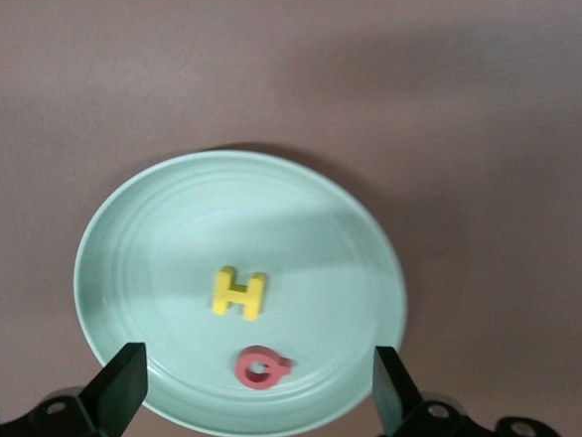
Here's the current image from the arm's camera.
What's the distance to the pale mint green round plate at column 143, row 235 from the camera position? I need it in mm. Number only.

238

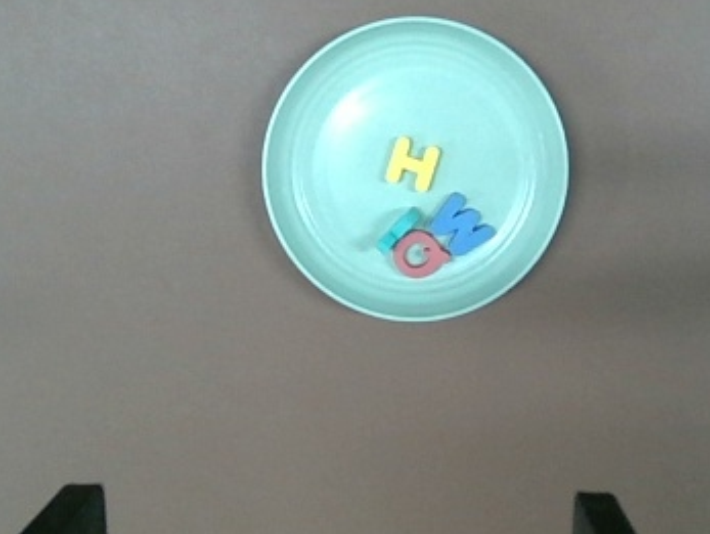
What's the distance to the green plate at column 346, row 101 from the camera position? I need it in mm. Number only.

527

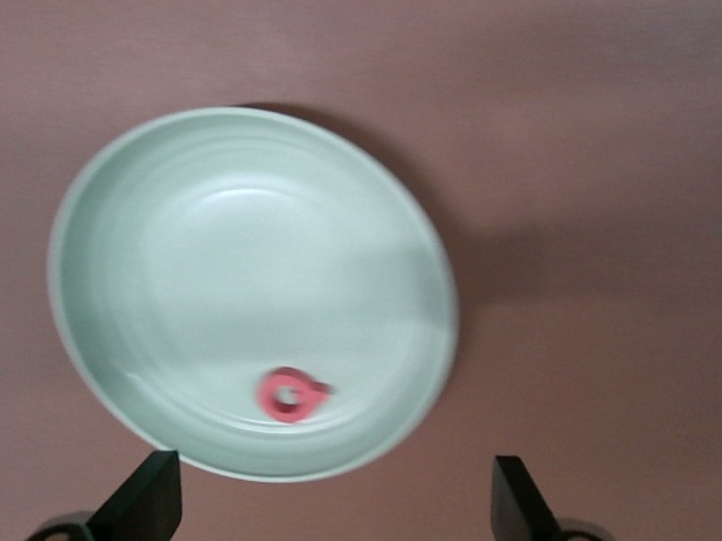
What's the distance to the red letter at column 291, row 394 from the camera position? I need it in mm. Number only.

293

